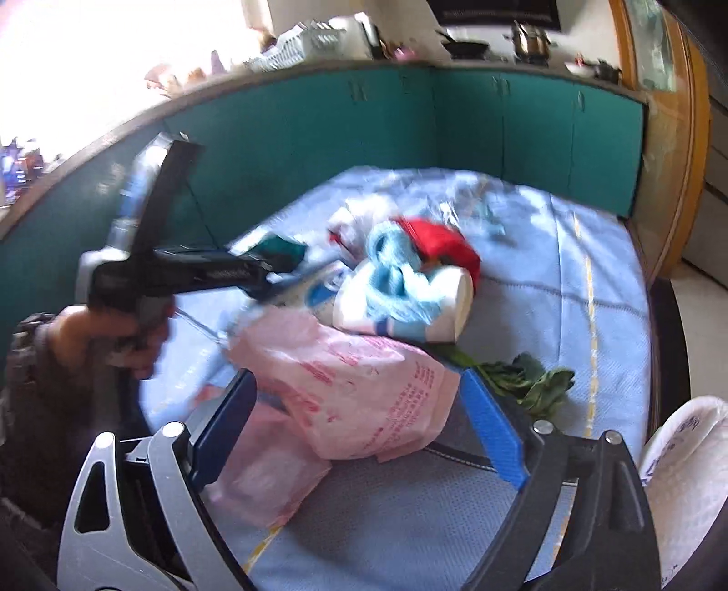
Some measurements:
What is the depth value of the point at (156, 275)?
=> 0.136 meters
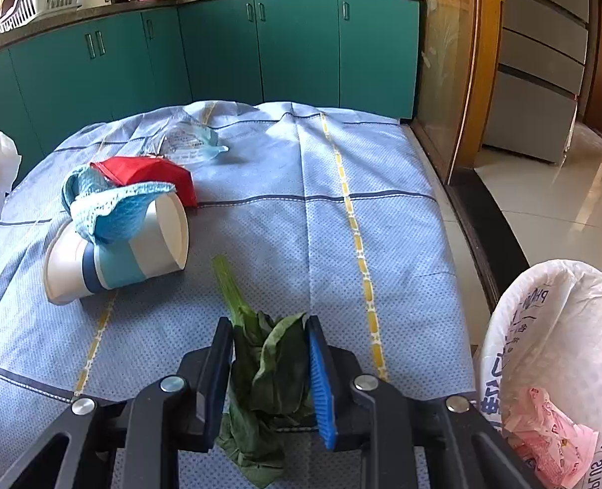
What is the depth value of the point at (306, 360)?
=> 0.111 meters
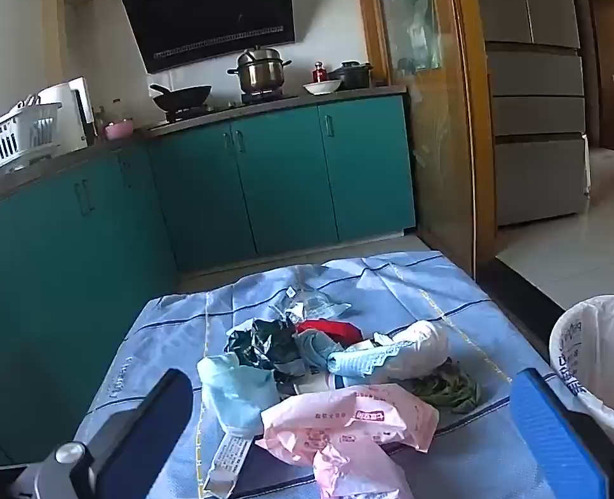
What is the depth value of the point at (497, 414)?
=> 0.311 meters
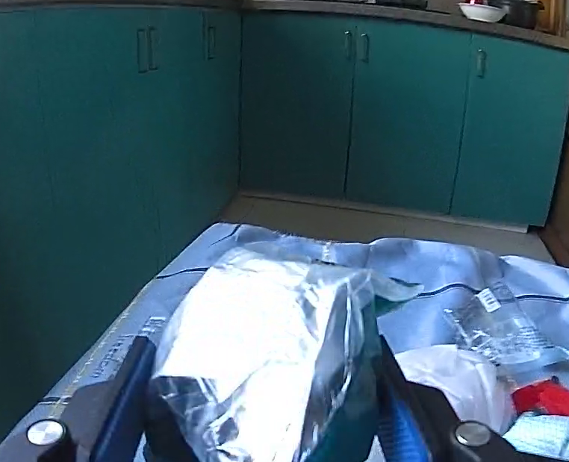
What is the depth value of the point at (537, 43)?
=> 1.416 meters
